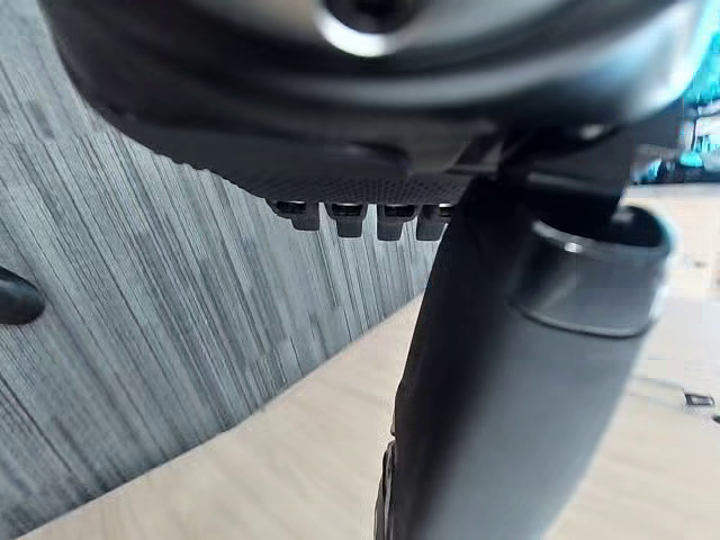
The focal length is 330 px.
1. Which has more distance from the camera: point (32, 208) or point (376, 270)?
Point (376, 270).
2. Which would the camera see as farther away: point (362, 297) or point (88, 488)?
Point (362, 297).
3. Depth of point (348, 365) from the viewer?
89.7 cm.
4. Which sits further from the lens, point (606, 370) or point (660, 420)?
Point (660, 420).
